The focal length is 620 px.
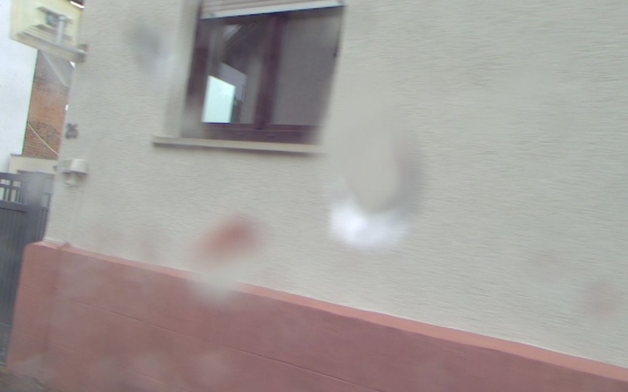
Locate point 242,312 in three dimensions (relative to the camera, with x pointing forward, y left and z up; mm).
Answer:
(3868, 457, -711)

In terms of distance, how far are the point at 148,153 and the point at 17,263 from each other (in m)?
1.71

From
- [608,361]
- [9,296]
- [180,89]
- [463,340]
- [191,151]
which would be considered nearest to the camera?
[608,361]

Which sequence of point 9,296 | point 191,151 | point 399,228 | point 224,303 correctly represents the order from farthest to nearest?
point 9,296, point 191,151, point 224,303, point 399,228

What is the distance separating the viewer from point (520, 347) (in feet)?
10.0

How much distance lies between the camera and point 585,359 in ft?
9.51

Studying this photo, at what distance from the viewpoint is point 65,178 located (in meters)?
15.6

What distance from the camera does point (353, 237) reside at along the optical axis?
146 inches

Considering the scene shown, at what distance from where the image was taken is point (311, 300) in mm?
3749

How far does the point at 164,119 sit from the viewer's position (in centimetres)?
473

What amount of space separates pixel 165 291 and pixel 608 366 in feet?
9.25

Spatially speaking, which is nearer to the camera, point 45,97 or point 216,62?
point 216,62

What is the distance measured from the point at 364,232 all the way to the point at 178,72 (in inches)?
82.4

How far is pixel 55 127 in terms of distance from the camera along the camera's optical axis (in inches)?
793

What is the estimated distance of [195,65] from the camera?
16.1 feet

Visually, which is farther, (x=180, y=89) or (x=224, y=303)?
(x=180, y=89)

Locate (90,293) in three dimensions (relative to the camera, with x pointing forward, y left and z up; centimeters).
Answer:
(473, 173, -72)

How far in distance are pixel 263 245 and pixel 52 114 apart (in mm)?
18102

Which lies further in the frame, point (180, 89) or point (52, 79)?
point (52, 79)

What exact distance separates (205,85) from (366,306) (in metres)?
2.31

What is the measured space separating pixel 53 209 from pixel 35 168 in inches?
232

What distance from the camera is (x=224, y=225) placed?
13.9ft

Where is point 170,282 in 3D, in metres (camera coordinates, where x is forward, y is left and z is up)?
(4.27, 1.00, -0.58)
